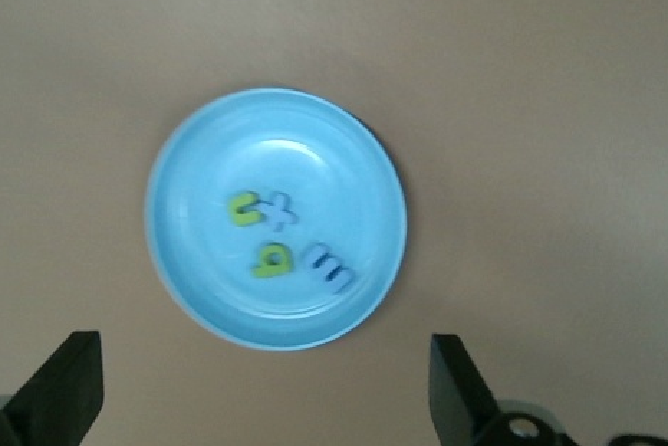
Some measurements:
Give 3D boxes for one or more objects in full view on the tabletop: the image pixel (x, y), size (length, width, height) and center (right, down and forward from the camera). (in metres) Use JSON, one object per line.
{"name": "blue plate", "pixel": [275, 217], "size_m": [0.195, 0.195, 0.019], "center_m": [-0.046, -0.002, 0.434]}

